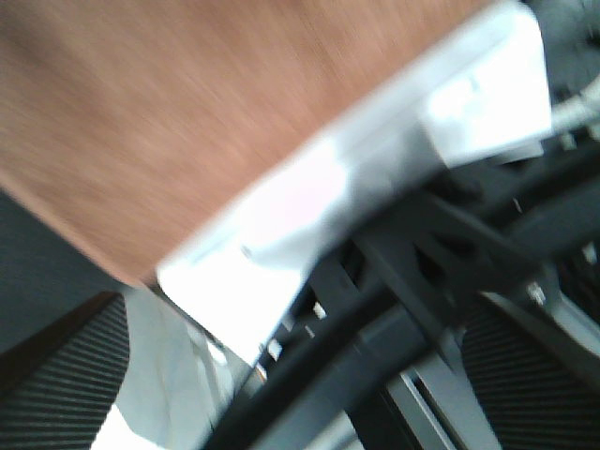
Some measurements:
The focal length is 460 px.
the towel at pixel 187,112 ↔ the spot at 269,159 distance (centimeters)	4
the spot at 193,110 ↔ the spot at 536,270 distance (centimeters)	24
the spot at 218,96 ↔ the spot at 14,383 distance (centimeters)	13
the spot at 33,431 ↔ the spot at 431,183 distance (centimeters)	47
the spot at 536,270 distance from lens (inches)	12
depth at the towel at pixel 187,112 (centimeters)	19
